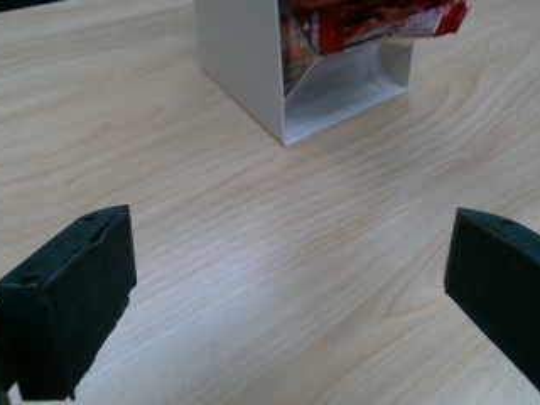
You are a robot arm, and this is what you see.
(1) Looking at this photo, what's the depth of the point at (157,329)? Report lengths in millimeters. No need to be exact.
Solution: around 179 millimetres
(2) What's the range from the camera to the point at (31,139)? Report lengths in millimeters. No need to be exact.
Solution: around 257 millimetres
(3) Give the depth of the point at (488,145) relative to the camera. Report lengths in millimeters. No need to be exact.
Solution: around 287 millimetres
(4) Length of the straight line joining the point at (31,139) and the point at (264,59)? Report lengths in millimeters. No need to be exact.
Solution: around 177 millimetres
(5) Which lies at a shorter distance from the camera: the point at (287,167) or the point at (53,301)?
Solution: the point at (53,301)
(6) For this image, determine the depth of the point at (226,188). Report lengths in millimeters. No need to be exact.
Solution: around 241 millimetres
